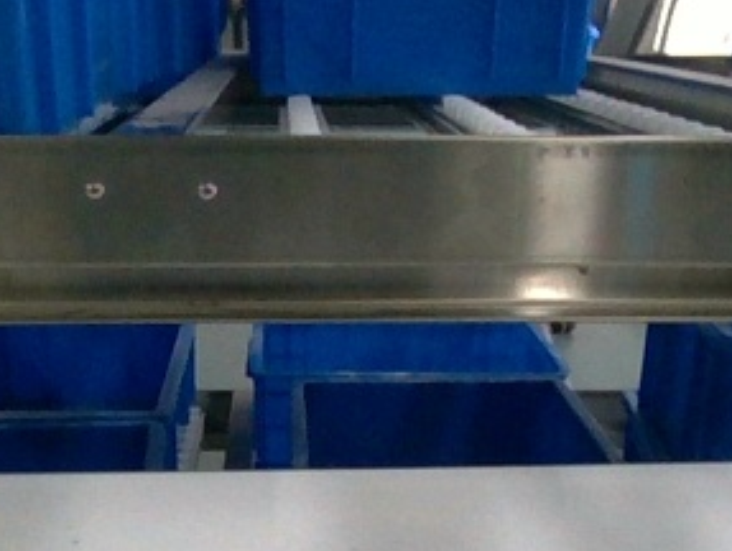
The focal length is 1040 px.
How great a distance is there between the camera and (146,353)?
5.242 ft

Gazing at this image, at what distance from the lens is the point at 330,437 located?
1286 millimetres

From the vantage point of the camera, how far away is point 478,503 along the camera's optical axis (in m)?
0.557

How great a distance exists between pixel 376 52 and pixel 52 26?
0.513 metres

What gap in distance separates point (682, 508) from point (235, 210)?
0.290 m

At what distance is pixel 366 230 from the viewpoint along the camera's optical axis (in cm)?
55.1

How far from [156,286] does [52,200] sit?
0.227 ft

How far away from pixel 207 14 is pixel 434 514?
0.716 meters

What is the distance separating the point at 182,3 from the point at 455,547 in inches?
26.44

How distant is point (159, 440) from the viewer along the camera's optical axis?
3.619 feet

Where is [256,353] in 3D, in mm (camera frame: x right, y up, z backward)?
(-150, -107, -1397)

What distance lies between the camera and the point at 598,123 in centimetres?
92.6

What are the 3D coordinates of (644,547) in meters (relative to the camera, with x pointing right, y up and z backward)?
(0.143, -0.141, -0.527)

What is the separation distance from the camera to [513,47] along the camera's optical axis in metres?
1.027

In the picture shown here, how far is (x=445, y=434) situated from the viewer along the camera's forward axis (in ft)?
4.270

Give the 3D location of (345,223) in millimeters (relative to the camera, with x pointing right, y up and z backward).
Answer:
(-11, 26, -548)

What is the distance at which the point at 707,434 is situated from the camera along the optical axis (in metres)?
0.918
